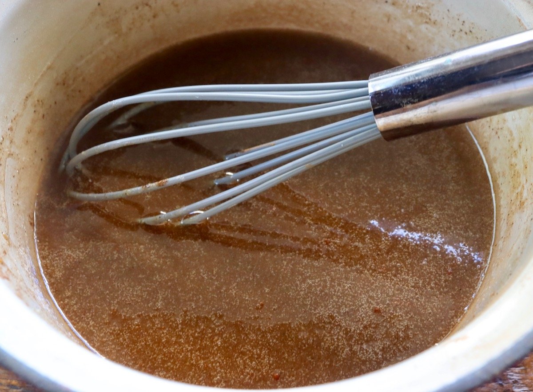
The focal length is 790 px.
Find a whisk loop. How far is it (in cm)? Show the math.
Position in the image: (264, 93)
Opposite edges: (61, 166), (372, 117)
Size in pixels = √((372 − 61)² + (166 − 117)²) = 315 px
Actual size ≈ 12.0 cm
Depth = focal length × actual size ÷ size in pixels = 790 × 12.0 ÷ 315 = 30.1 cm
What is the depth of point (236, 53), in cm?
37.3
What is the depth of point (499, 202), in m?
0.322
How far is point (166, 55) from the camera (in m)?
0.373
